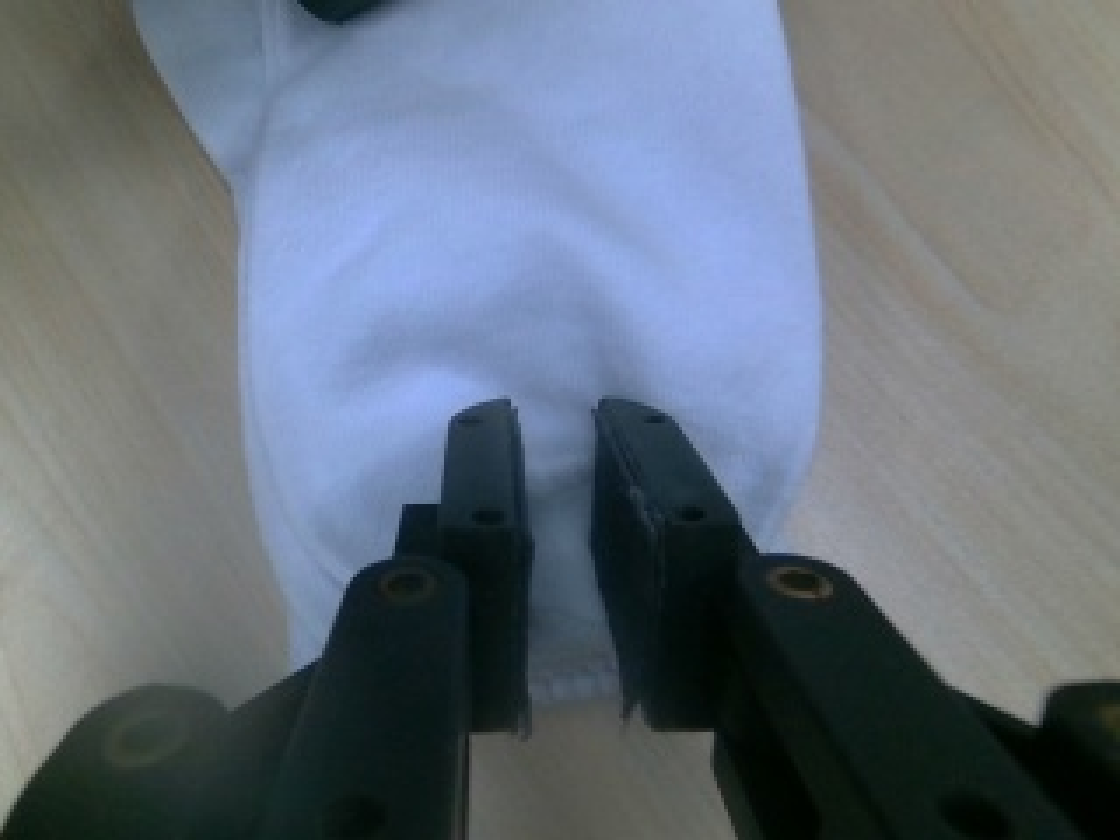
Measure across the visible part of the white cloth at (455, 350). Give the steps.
Actual size ~ 8.3 cm
Opposite edges: (243, 350), (817, 350)
Size in pixels = 817 - 243 = 574 px
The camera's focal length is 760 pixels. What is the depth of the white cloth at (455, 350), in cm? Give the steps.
Distance = focal length * actual size / size in pixels = 760 * 8.3 / 574 = 11.0 cm
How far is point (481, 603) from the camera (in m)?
0.067
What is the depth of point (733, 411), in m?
0.107
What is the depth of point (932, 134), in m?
0.128
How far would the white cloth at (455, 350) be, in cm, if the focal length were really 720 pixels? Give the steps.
Distance = focal length * actual size / size in pixels = 720 * 8.3 / 574 = 10.4 cm
